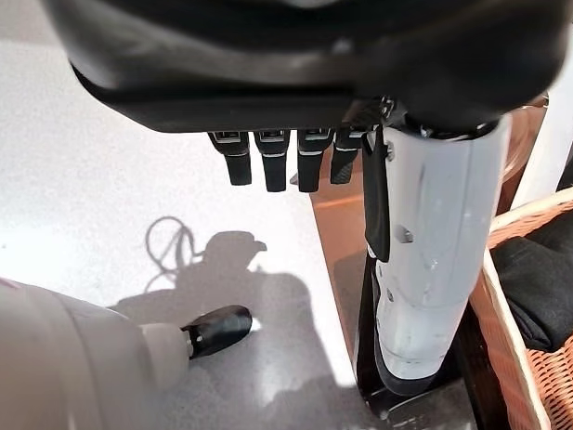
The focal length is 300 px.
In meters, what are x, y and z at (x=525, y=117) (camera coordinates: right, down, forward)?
(0.344, -0.141, 0.423)

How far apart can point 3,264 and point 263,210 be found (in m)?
0.437

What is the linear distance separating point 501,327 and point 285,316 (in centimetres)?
37.3

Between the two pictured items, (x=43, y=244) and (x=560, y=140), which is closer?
(x=43, y=244)

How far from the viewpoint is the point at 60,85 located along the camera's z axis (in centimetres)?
60.7

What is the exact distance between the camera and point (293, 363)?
0.529 m

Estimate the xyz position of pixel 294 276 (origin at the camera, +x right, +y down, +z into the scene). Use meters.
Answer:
(0.016, 0.119, 0.579)

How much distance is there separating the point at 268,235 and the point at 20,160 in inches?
18.51

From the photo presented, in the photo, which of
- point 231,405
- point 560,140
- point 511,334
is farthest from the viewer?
point 560,140

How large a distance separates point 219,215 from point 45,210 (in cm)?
29.4

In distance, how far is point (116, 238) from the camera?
53.5cm

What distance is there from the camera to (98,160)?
572 mm

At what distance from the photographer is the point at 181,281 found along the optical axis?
535 millimetres

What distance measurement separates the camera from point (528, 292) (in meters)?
0.246

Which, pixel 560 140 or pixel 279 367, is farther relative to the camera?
pixel 560 140

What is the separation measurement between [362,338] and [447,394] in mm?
231

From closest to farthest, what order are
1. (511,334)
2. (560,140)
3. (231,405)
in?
(511,334)
(231,405)
(560,140)

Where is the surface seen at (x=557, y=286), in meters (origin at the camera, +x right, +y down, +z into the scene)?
(0.222, 0.059, 0.242)

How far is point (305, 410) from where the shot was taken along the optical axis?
508 mm

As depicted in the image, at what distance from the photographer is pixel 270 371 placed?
0.517 metres

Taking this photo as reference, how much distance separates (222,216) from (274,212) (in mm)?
105

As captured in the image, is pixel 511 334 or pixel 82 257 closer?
pixel 511 334

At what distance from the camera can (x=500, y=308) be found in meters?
0.231
